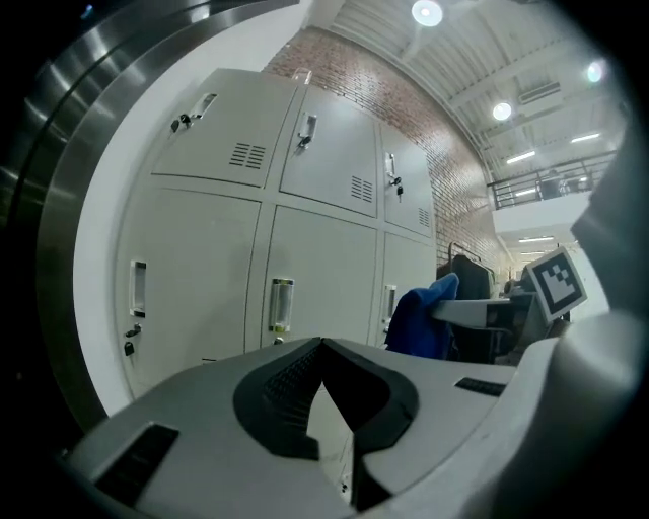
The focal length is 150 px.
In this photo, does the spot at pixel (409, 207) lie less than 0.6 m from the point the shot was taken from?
Yes

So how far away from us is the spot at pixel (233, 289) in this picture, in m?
0.252

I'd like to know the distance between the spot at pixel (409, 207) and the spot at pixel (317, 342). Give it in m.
0.512

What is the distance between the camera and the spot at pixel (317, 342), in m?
0.097

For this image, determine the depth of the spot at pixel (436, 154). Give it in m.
1.456

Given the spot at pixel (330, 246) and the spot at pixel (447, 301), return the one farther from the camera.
spot at pixel (330, 246)

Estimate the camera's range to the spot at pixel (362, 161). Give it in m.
0.389

